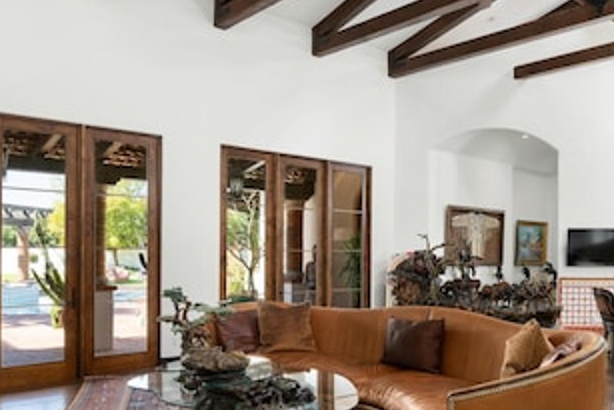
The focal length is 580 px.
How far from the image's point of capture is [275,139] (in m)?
7.71

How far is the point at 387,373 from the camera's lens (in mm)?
4276

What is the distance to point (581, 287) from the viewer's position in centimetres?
913

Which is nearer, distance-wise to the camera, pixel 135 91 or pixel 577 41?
pixel 135 91

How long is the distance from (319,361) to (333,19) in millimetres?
4892

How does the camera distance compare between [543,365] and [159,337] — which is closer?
[543,365]

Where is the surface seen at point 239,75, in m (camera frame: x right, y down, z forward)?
(-0.77, -1.57, 7.47)

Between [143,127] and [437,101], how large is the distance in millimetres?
4514

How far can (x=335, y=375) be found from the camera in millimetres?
3900

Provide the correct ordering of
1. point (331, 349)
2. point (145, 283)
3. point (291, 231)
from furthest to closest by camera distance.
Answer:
point (291, 231), point (145, 283), point (331, 349)

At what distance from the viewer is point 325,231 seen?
8162 mm

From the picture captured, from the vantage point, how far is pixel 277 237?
7.73 meters

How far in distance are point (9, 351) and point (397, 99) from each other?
5981 millimetres

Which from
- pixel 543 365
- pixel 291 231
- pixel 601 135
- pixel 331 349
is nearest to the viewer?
pixel 543 365

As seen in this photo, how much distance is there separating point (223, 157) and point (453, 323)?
3.88 m

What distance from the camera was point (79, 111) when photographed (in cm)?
634

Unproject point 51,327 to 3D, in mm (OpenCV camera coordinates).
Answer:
(-2440, 1214, 6071)

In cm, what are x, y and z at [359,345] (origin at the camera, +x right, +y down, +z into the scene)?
(47, 121, 495)

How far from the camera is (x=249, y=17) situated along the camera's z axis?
23.0 feet

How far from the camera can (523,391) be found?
2.67 metres

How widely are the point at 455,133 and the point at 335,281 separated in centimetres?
307

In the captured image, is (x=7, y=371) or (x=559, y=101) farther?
(x=559, y=101)

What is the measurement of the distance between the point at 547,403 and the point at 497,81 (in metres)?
7.52
